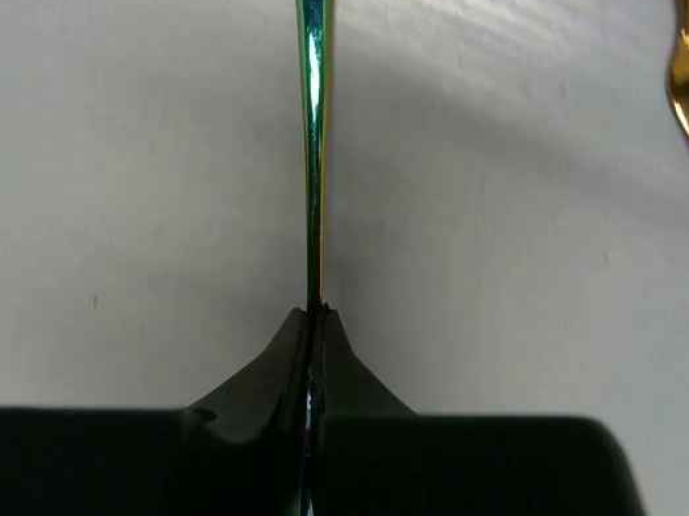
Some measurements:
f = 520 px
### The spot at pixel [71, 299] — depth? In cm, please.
16.3 cm

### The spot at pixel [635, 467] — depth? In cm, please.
17.3 cm

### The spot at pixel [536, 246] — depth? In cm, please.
14.9 cm

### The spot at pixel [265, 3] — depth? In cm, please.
13.1 cm

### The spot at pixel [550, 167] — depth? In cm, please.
14.1 cm

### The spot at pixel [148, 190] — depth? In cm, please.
14.9 cm

